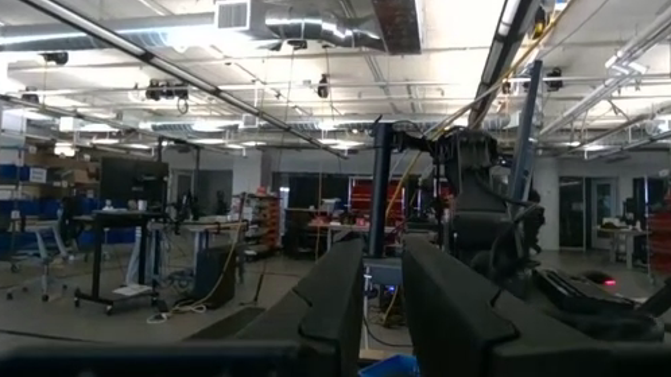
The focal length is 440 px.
Say which is nearer to the lens: the point at 429,330 or the point at 235,311.
Answer: The point at 429,330.
distance the point at 504,101 and the point at 460,8
Answer: They're about 1.59 m apart.
Less than 3 m between the lens and the point at 156,81?
Answer: No
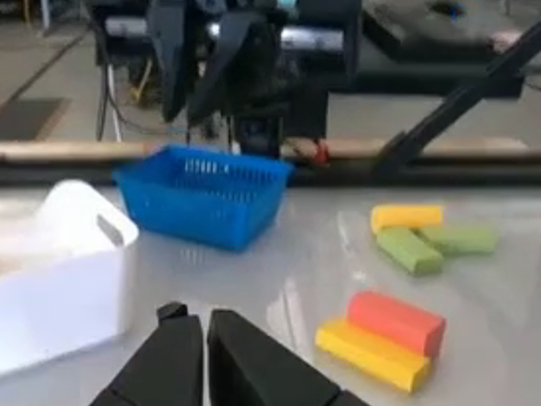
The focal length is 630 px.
Say which is nearer to the lens: the point at 270,203 or the point at 28,287.
Answer: The point at 28,287.
distance the point at 270,203 and the point at 368,186
Answer: They're about 0.15 m apart.
Less than 0.13 m between the lens and the point at 332,399?
Answer: Yes
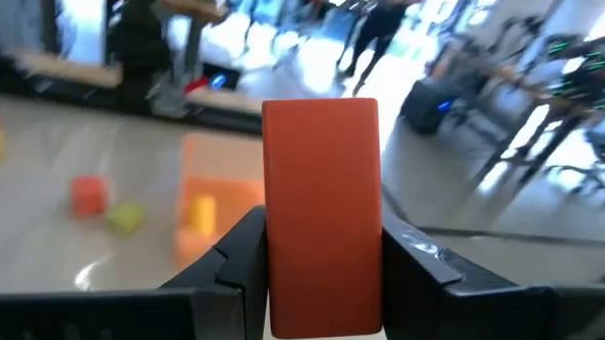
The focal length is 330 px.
Say which is nearer to the lens: the point at 11,23 or the point at 279,1.
Answer: The point at 11,23.
distance the point at 1,256 and the point at 290,36
Answer: They're about 4.04 m apart.
Less than 0.6 m between the lens and the point at 1,256?
Answer: Yes
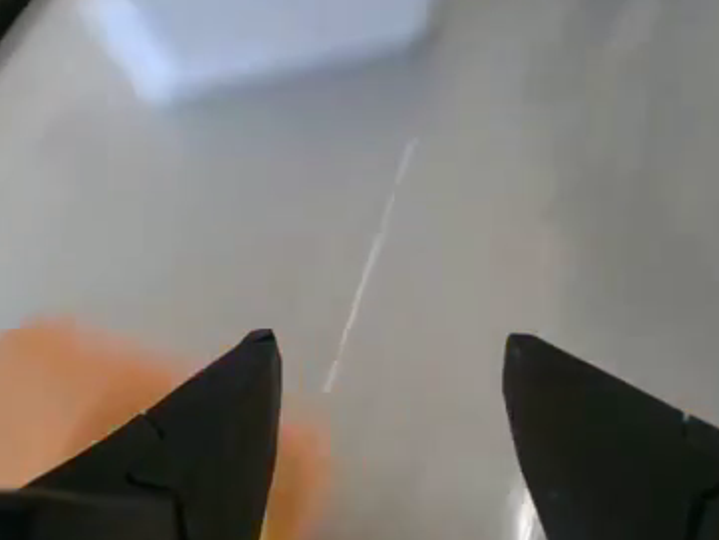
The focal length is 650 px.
Say which is nearer to the lens: the point at 20,110 or the point at 349,379.
Answer: The point at 349,379.
distance the point at 377,228 and the point at 349,379
Answer: They're about 0.08 m apart.
Less than 0.22 m between the lens and the point at 596,170?
Answer: No
